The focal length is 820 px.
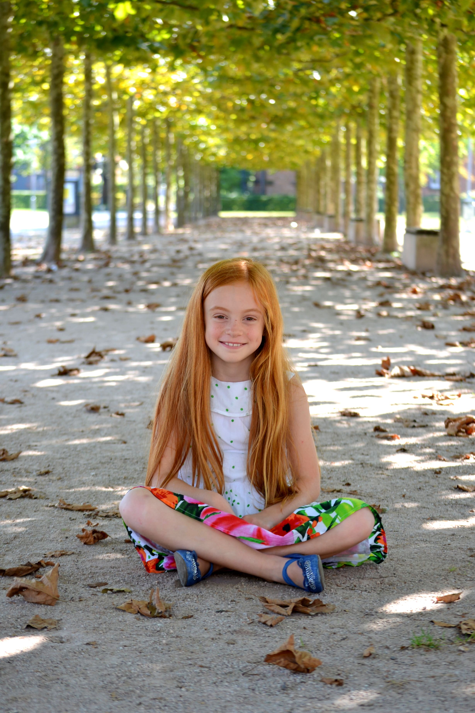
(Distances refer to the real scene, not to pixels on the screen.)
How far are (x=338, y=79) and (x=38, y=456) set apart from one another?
16.9 metres

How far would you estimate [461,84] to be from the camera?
61.1 feet

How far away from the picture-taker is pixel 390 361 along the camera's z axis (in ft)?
25.2

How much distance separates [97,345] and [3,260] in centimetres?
694

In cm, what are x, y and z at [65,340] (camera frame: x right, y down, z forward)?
(-192, -18, 916)

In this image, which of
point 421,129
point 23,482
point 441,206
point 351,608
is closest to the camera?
point 351,608

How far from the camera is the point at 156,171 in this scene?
1337 inches

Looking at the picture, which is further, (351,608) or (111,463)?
(111,463)

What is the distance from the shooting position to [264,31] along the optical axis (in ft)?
39.4

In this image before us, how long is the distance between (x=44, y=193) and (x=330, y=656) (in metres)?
77.3

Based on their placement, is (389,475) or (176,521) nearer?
(176,521)

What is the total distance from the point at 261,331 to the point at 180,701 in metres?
1.55

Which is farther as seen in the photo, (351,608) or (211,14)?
(211,14)

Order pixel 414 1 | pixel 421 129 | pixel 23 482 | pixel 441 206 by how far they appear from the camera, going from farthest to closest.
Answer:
1. pixel 421 129
2. pixel 441 206
3. pixel 414 1
4. pixel 23 482

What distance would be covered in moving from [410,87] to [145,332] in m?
9.82

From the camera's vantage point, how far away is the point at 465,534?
12.0 ft

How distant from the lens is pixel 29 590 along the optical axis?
3.05 meters

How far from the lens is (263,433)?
11.0ft

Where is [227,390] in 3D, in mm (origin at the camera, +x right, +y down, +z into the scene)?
(-42, 144, 3502)

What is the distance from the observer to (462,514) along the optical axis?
3914 mm

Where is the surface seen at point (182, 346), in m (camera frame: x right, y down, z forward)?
(-0.23, -0.04, 3.48)

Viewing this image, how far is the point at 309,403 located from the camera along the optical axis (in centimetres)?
633

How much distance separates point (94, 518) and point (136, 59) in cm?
1151
